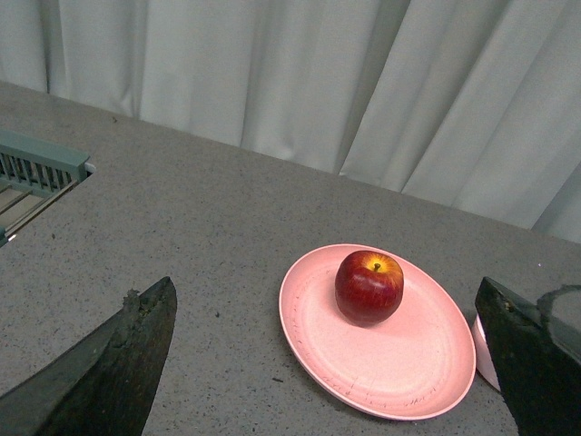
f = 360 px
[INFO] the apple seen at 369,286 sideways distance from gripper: 73 mm to the right
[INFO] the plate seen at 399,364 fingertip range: 334 mm
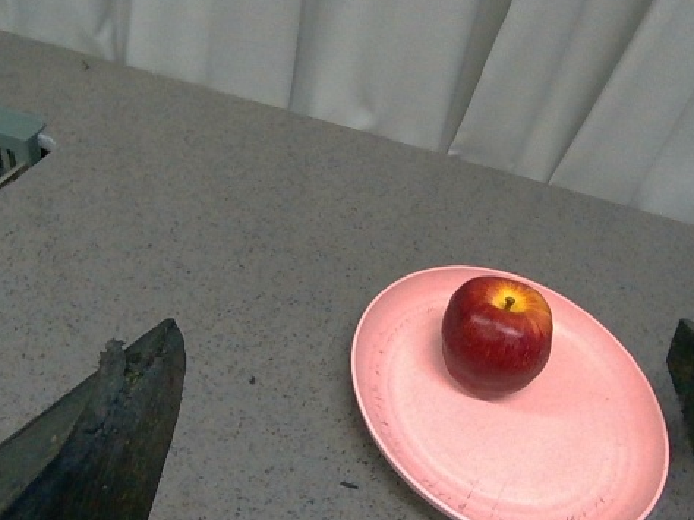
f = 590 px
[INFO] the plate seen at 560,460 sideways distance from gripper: 119 mm to the right
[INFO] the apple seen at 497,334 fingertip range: 287 mm
